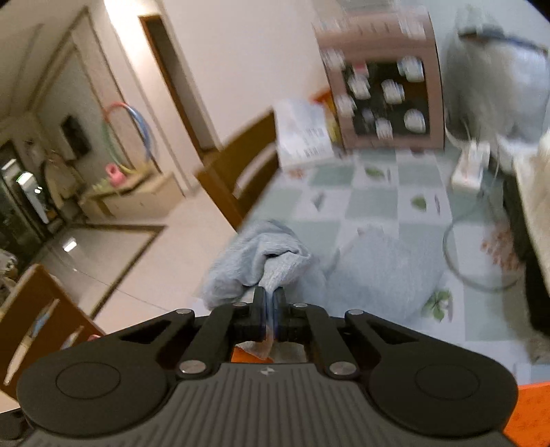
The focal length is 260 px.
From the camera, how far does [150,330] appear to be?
0.07 meters

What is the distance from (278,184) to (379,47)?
0.40m

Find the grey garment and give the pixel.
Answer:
(374,271)

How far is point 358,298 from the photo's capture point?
0.27 metres

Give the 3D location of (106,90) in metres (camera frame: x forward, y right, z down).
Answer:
(1.993, -1.753, -1.511)

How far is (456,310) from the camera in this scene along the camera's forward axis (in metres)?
0.24

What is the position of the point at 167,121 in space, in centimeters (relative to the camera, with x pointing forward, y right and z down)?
(223.2, -102.7, -111.2)

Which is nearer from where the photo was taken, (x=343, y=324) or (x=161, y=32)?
(x=343, y=324)

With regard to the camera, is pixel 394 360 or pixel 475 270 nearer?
pixel 394 360

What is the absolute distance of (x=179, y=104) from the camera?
2484mm

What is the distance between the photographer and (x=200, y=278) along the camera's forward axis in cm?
162.2

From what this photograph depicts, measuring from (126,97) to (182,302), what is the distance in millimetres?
2056

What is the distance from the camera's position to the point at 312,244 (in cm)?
41.1

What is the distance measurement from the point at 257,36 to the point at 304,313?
34.12 inches

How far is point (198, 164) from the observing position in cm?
269.4

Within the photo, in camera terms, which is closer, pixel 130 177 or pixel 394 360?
pixel 394 360

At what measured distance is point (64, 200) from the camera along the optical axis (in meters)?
3.21

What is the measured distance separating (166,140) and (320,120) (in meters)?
2.13
